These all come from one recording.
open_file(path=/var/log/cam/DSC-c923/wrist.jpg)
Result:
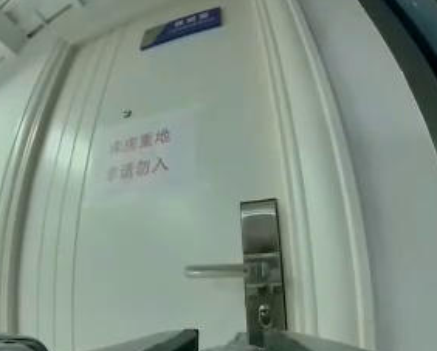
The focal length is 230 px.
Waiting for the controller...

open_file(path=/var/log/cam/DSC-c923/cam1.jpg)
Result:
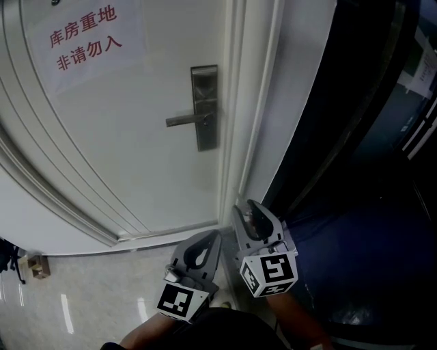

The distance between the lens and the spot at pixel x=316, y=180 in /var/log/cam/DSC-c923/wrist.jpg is 37.7 cm.
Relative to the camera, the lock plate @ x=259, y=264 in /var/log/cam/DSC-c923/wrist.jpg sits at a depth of 37.7 cm.
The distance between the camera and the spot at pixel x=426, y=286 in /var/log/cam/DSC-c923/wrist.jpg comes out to 26.2 cm.
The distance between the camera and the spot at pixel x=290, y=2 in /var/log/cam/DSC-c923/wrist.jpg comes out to 59.7 cm.
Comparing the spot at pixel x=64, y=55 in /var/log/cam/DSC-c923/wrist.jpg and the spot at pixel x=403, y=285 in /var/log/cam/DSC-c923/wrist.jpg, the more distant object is the spot at pixel x=64, y=55 in /var/log/cam/DSC-c923/wrist.jpg.
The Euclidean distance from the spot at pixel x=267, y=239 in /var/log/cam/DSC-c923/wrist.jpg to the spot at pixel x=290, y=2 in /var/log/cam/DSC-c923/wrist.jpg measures 65.5 cm.
